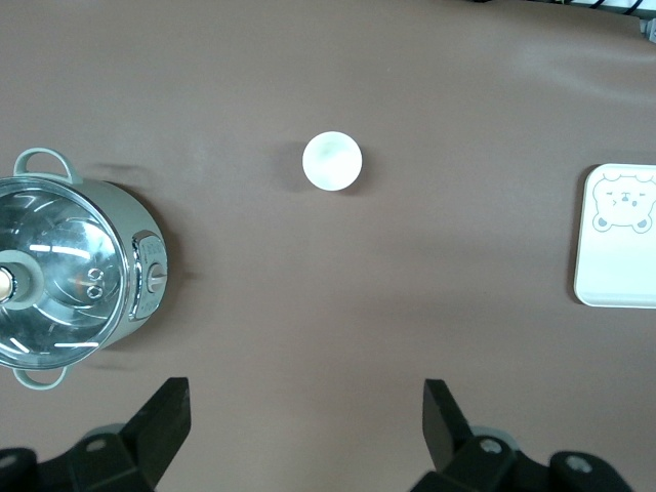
[request] How far from the camera would you say pixel (410, 219) is?
a. 61.4 cm b. 37.6 cm
[reply] a
[request] How far from the camera would you say pixel (377, 381) is?
a. 137.3 cm b. 293.8 cm c. 64.2 cm d. 628.7 cm
[reply] c
[request] How far from the camera would you say pixel (297, 160) is?
a. 92.2 cm b. 60.5 cm
[reply] b
[request] How far from the camera would you say pixel (557, 104) is?
a. 59.5 cm b. 106.6 cm
[reply] a
[request] How far from the camera would you say pixel (541, 178) is?
a. 152.0 cm b. 60.7 cm c. 96.1 cm d. 38.4 cm
[reply] b
[request] How far from the camera would you say pixel (548, 383) is?
a. 17.9 cm b. 64.3 cm c. 33.9 cm
[reply] b
[request] Tell me how far it is between pixel (297, 160) and pixel (377, 381).
a. 37.3 cm b. 17.5 cm
[reply] a
[request] Give me the depth of pixel (93, 274).
a. 54.8 cm b. 26.7 cm
[reply] a
